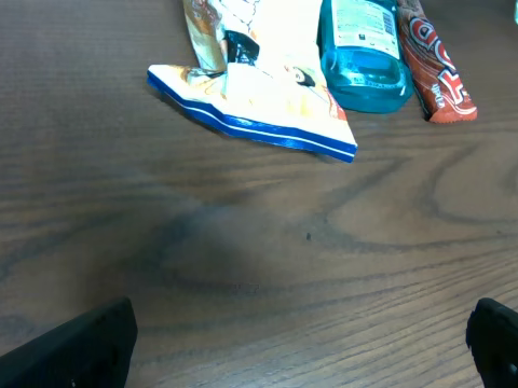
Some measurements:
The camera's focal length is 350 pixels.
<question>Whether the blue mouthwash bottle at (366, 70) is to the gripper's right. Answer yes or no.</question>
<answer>Yes</answer>
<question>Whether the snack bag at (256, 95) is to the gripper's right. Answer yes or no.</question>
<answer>No</answer>
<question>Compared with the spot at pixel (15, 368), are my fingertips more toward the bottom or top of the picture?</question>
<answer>The fingertips are closer to the top edge than the spot at pixel (15, 368).</answer>
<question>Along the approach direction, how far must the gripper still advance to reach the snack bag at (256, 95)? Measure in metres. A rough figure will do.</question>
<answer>The snack bag at (256, 95) lies ahead of the gripper tips, along the gripper axis, by 0.16 metres.</answer>
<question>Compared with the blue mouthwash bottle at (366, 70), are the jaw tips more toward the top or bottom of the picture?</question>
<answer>The jaw tips are closer to the bottom edge than the blue mouthwash bottle at (366, 70).</answer>
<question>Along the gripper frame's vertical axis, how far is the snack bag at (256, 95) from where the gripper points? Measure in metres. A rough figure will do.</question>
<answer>The gripper's vertical error to the snack bag at (256, 95), expressed in its own frame, is 0.03 metres up.</answer>
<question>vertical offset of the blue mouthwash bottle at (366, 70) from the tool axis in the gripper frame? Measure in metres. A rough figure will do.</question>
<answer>The up/down offset of the blue mouthwash bottle at (366, 70) from the tool axis, in the gripper frame, is 0.04 metres up.</answer>
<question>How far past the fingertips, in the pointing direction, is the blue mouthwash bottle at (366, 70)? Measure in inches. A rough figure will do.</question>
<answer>The axial distance from the jaws to the blue mouthwash bottle at (366, 70) is 8 inches.</answer>
